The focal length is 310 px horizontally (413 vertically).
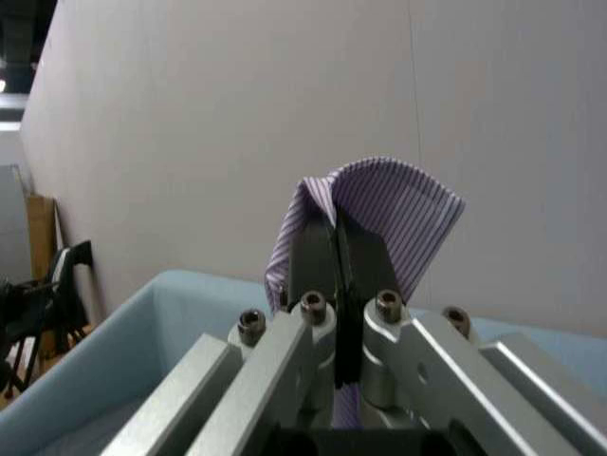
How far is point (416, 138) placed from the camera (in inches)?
22.75

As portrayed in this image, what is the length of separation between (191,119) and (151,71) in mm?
336

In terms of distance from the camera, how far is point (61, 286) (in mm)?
2292

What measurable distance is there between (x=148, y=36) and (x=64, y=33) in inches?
53.03

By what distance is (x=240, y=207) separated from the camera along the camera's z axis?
1.00 m

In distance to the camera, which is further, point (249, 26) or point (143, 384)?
point (143, 384)

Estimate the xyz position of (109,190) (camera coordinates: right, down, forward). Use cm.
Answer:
(-116.2, -17.4, 185.9)

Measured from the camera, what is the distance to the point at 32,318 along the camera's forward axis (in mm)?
2125

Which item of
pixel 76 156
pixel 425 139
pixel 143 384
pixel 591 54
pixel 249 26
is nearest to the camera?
pixel 591 54

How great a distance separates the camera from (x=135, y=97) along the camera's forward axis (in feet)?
4.64

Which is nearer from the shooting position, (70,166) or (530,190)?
(530,190)

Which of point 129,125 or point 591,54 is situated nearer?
point 591,54

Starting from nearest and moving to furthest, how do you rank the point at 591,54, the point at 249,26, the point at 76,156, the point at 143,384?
the point at 591,54, the point at 249,26, the point at 143,384, the point at 76,156

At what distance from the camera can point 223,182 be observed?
1035mm

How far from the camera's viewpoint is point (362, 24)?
61.1cm

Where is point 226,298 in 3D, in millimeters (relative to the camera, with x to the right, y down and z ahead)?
(-239, 169, 992)

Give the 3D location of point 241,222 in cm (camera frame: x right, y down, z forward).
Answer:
(-19.3, -1.5, 100.8)

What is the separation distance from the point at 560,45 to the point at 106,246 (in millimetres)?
2380

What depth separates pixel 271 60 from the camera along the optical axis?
796mm

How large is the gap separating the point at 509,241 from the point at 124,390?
4.610 feet

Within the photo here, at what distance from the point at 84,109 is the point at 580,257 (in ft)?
8.02

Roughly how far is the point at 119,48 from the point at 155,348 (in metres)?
1.07

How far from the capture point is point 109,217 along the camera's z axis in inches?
76.34
